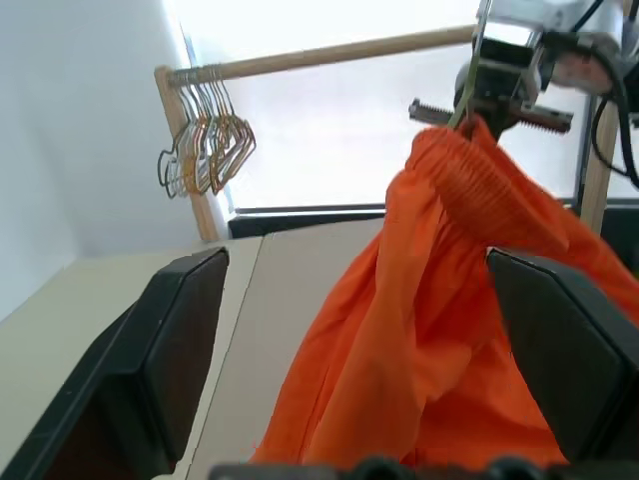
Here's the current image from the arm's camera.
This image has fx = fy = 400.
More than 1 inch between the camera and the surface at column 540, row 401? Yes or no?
Yes.
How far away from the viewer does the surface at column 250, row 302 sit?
22.4 inches.
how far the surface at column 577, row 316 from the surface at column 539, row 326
0.5 inches.
